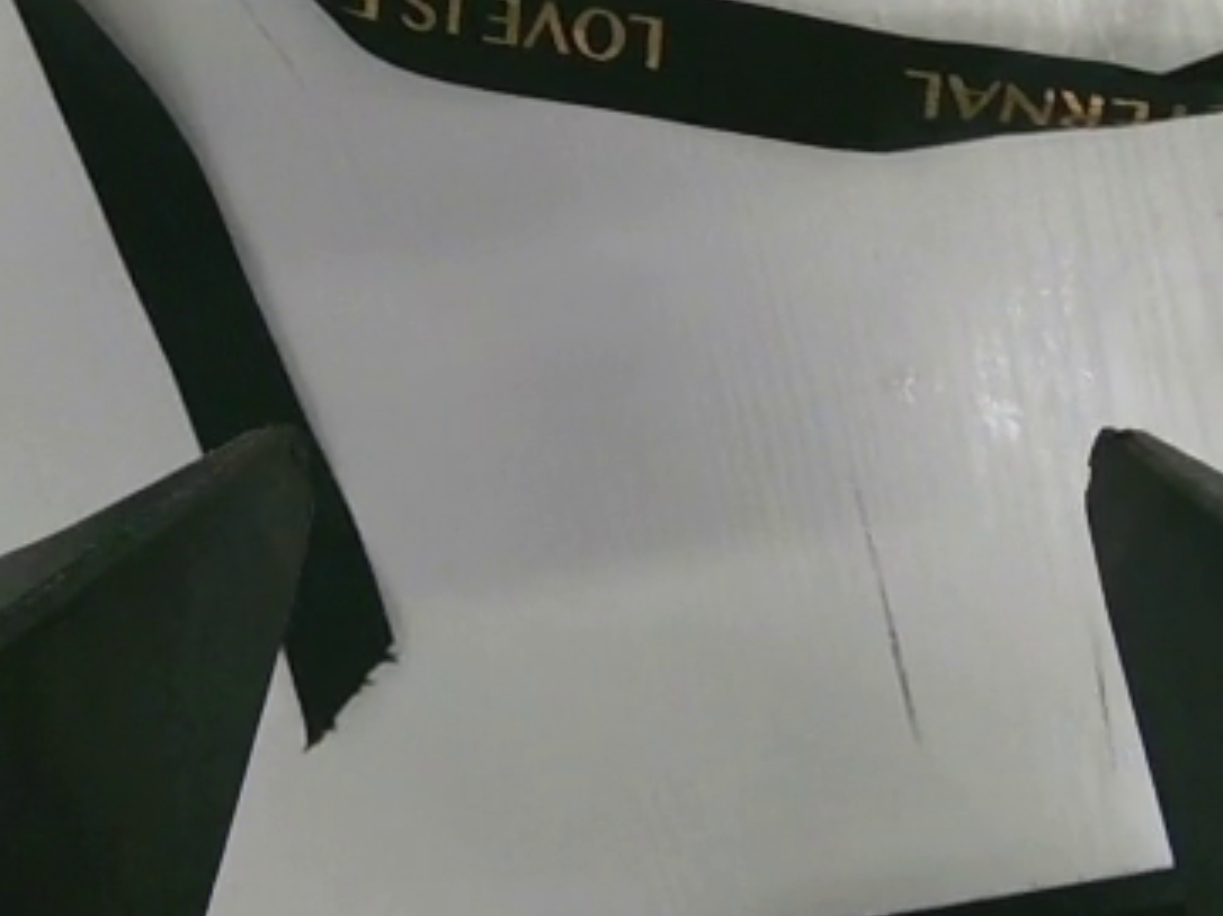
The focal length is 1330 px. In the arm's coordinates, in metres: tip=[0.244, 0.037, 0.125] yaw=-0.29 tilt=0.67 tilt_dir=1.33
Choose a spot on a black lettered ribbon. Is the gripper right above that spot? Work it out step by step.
Black lettered ribbon: at (464, 18)
Spot straight below the gripper: (722, 278)
Error right in the picture ≈ -0.048 m
Error up in the picture ≈ 0.049 m
Picture right, in the arm's axes = (cos(yaw), sin(yaw)) = (cos(-0.29), sin(-0.29)) = (0.958, -0.286)
Picture up, in the arm's axes = (-sin(yaw), cos(yaw)) = (0.286, 0.958)
Move = error right × picture right + error up × picture up = -0.048 × (0.958, -0.286) + 0.049 × (0.286, 0.958) = (-0.032, 0.061) m
Target = tip + move = (0.244, 0.037) + (-0.032, 0.061) = (0.212, 0.098) m
Distance to move = √((-0.032)² + 0.061²) = 0.069 m
Lined up (within 0.02 m)? 0.069 ≥ 0.02, so no
